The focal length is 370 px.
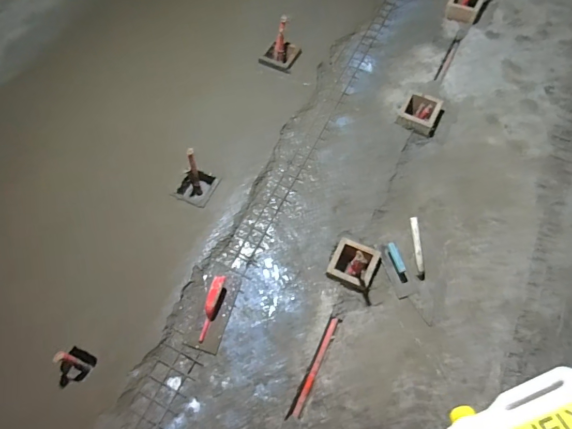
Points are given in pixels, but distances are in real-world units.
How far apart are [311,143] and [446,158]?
0.575 m

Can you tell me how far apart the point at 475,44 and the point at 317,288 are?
1.481m

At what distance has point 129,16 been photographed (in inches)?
73.44

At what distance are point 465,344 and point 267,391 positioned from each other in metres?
0.706

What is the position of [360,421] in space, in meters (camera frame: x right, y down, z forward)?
(0.239, 0.666, 1.203)

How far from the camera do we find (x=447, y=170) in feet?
5.150

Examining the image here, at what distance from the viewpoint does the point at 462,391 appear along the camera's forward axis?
1246mm

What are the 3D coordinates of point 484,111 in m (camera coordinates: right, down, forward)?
(0.913, -0.475, 1.723)

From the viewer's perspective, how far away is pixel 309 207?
1.534 m

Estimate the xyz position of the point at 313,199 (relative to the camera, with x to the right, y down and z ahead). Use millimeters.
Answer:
(112, -61, 1543)

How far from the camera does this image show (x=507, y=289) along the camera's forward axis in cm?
139.4

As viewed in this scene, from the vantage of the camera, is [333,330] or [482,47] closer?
[333,330]

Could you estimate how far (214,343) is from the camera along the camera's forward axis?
1.313 m

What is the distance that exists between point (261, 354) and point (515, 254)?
3.358 feet

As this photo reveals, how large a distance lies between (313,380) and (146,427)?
0.562 metres

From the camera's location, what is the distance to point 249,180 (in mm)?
1554

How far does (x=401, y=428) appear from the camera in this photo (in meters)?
1.177

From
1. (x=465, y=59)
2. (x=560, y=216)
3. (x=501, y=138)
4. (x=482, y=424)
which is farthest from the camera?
(x=465, y=59)

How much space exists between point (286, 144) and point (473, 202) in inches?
31.80

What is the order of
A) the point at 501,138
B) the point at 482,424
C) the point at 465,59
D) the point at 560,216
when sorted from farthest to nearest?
the point at 465,59
the point at 501,138
the point at 560,216
the point at 482,424

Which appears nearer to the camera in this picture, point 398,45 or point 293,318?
point 293,318

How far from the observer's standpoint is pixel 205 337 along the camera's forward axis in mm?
1316

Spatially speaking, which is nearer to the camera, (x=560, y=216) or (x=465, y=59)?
(x=560, y=216)
